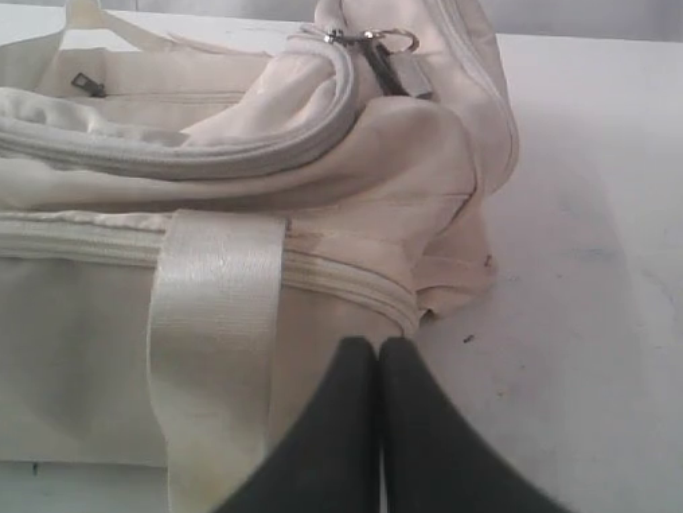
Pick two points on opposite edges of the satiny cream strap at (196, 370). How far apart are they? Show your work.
Actual span ≈ 3.7 cm
Endpoints: (148, 366), (269, 377)
Apparent span = √((269 − 148)² + (377 − 366)²) = 121 px
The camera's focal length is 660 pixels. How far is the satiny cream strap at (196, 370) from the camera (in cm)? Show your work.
Distance from the camera = focal length × actual span / apparent span = 660 × 3.7 / 121 = 20.2 cm
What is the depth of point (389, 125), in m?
0.244
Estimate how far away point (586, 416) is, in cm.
30.9
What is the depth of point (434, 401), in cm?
9.3
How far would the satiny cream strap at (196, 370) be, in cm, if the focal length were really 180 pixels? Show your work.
Distance from the camera = focal length × actual span / apparent span = 180 × 3.7 / 121 = 5.5 cm
